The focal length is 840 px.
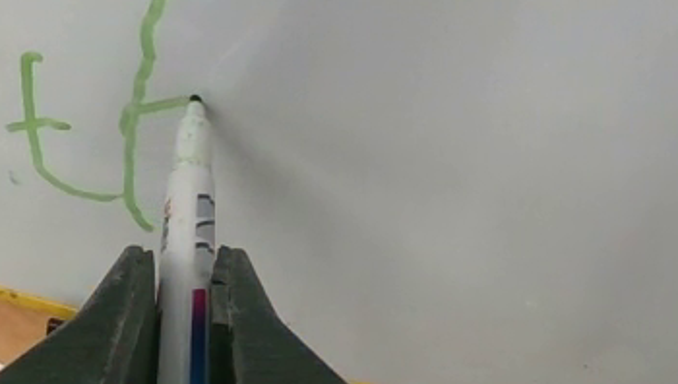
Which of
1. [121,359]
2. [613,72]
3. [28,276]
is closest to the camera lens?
[121,359]

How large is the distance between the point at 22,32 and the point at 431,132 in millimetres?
99

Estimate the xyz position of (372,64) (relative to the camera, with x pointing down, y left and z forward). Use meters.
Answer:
(-0.028, -0.007, 0.183)

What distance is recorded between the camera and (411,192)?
0.204 metres

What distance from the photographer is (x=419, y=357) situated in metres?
0.240

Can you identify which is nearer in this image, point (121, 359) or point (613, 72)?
point (121, 359)

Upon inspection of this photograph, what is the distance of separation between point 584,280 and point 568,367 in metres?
0.032

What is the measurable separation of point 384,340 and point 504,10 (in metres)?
0.104

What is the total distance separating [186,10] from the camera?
0.595 ft

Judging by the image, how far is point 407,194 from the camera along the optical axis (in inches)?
8.04

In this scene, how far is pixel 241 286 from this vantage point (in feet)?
0.397

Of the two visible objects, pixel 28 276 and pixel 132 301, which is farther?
pixel 28 276

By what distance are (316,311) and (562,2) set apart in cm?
10.8

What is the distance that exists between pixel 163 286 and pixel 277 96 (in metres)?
0.070

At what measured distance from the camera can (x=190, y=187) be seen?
0.540 feet

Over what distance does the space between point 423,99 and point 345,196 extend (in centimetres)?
3.4

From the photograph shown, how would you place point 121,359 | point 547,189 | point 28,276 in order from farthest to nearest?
point 28,276 > point 547,189 > point 121,359

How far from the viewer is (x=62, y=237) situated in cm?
23.3

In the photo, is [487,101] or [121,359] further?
[487,101]

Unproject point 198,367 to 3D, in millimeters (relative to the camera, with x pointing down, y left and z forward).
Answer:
(25, 20, 117)

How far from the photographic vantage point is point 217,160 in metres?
0.206

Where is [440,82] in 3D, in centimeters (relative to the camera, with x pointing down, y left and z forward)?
(-2.4, -2.1, 18.4)

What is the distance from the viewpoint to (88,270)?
24.0cm
